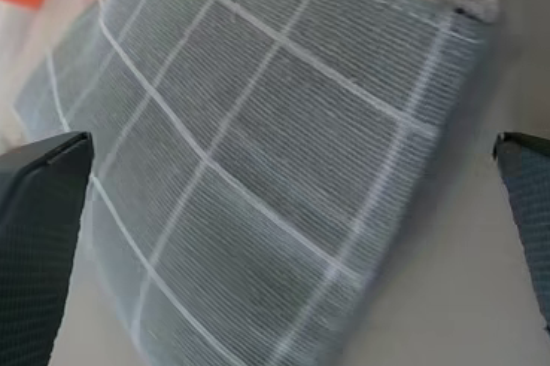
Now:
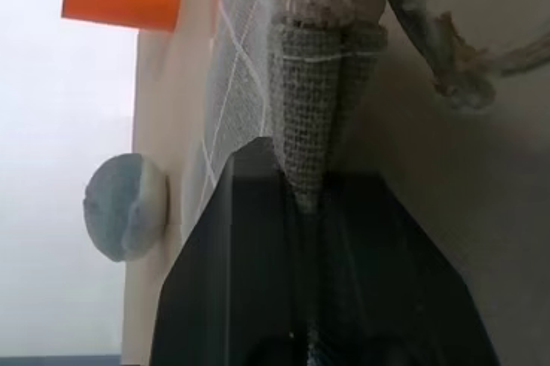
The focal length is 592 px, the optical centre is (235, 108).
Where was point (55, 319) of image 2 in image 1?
out of view
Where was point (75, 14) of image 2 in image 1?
out of view
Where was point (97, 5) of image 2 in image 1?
out of view
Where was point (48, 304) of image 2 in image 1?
out of view
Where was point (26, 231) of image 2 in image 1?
out of view
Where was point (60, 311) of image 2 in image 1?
out of view
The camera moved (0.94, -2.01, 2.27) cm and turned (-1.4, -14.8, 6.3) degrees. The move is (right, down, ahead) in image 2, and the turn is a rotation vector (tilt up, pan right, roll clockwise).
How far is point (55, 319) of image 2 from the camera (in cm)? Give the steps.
Same point in image 1: out of view, so can't triangulate
Depth ~ 84.0 cm
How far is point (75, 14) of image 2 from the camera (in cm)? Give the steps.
Same point in image 1: out of view, so can't triangulate
Depth ~ 50.1 cm
